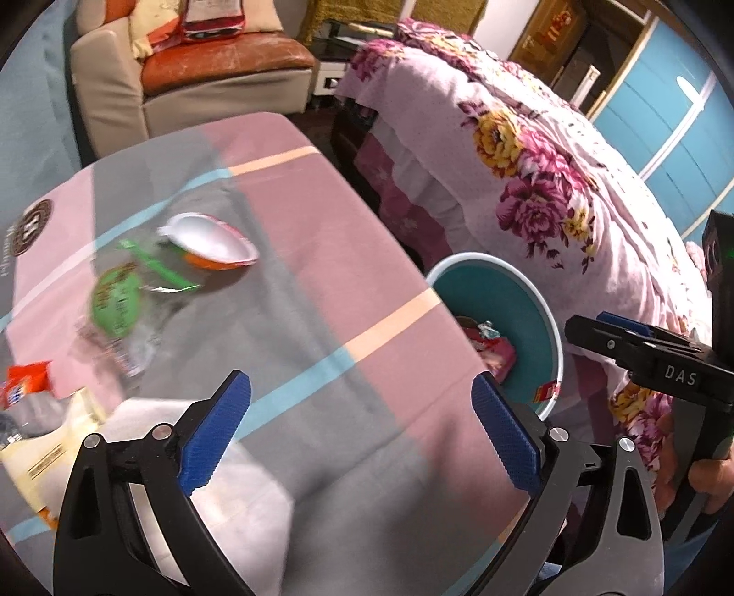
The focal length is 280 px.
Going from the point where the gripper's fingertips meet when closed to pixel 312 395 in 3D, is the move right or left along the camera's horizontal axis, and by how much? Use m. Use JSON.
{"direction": "left", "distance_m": 0.030}

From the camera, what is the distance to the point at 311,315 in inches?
7.73

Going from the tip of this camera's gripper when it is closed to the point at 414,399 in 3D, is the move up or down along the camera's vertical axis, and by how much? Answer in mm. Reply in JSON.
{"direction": "down", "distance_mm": 36}

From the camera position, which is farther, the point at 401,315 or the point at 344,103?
the point at 344,103

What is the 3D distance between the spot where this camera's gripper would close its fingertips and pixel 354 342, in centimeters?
6.6

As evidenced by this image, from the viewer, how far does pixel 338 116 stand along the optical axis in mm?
767

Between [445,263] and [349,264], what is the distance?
0.486 feet

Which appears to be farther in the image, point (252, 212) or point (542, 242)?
point (542, 242)

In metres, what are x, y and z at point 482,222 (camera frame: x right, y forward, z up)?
(0.208, 0.431, 0.129)

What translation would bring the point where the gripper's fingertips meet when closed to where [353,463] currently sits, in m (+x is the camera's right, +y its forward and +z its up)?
(-0.003, 0.027, -0.070)

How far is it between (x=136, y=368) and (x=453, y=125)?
1.826ft

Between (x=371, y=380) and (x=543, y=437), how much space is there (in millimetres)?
132

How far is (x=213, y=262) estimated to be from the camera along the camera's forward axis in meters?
0.17

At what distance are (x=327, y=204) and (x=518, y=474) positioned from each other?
0.25 metres

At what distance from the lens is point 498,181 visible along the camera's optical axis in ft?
1.31

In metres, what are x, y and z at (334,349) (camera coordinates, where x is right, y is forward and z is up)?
(-0.017, 0.190, -0.034)

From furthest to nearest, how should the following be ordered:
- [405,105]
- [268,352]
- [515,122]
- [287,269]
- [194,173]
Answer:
[405,105] > [515,122] > [194,173] > [287,269] > [268,352]

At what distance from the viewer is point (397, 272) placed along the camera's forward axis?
0.768 ft

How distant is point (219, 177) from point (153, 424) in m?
0.22

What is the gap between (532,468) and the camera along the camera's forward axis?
0.06 meters

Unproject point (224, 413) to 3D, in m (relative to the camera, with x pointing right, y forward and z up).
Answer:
(-0.047, 0.085, -0.040)

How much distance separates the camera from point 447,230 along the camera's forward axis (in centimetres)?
55.7

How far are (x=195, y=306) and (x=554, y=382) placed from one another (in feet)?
1.33

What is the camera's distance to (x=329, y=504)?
141 millimetres

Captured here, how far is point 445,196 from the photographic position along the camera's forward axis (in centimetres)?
51.4

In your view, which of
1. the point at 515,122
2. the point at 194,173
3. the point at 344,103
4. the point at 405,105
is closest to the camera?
the point at 194,173

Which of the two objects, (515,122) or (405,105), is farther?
(405,105)
